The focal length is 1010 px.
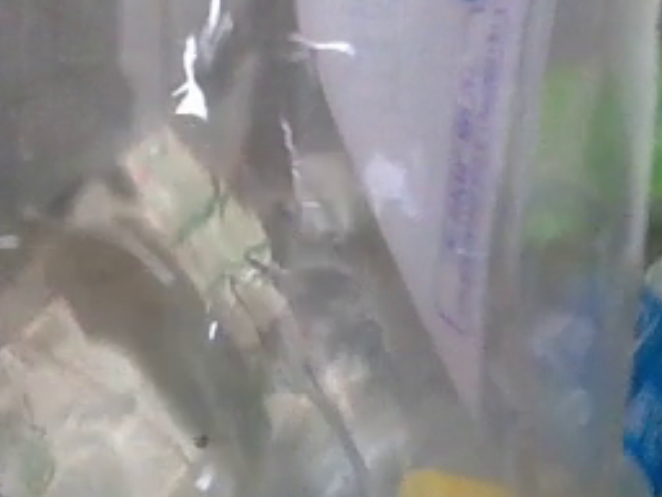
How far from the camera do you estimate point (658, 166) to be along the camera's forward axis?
36.6 centimetres

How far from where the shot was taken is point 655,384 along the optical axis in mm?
326

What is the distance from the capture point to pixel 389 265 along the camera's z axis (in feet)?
0.72

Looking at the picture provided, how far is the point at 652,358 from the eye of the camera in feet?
1.08

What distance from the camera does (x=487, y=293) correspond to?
0.720 feet

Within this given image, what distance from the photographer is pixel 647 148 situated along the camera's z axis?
36.5 cm

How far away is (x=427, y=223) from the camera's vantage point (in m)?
0.22

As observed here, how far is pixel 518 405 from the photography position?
224 mm

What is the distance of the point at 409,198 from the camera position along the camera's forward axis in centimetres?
21.6
